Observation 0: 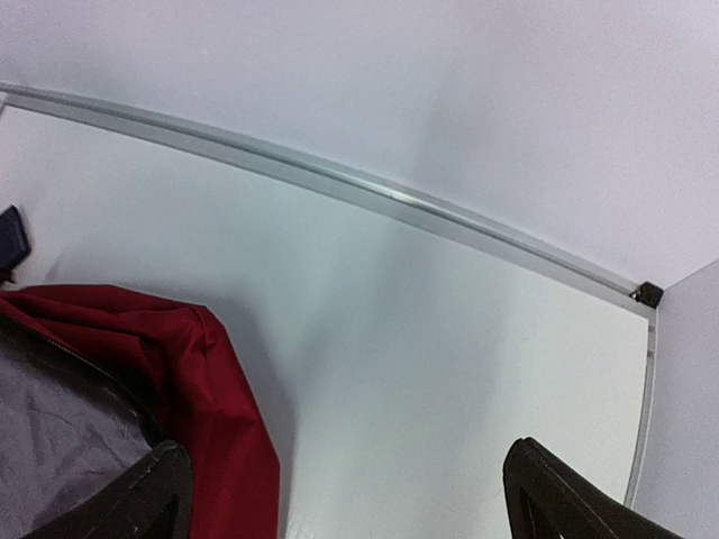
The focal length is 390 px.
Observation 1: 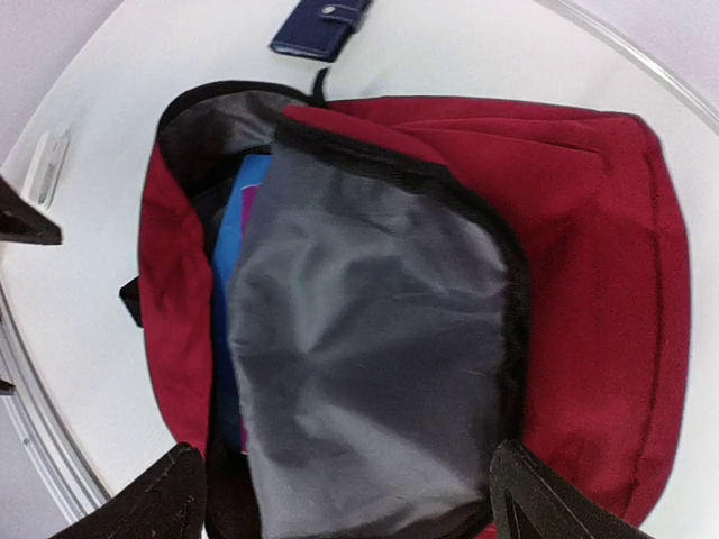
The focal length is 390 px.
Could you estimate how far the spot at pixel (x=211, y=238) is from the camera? 31.1 centimetres
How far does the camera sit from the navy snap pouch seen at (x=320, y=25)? 32.8 centimetres
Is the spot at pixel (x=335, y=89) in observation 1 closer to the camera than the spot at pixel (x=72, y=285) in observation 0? no
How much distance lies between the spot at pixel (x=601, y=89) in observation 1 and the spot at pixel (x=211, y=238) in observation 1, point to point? 37.5 centimetres
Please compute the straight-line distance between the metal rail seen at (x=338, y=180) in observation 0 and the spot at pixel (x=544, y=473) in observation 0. 32.4 centimetres
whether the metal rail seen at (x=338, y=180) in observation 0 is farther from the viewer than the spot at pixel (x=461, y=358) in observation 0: yes
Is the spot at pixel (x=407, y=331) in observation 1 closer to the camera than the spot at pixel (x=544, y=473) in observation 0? no
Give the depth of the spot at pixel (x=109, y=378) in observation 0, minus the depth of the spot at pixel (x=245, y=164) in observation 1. -10.4 centimetres
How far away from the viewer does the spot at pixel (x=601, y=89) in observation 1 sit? 27.7 centimetres
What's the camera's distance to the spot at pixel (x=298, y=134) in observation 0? 36.4 centimetres
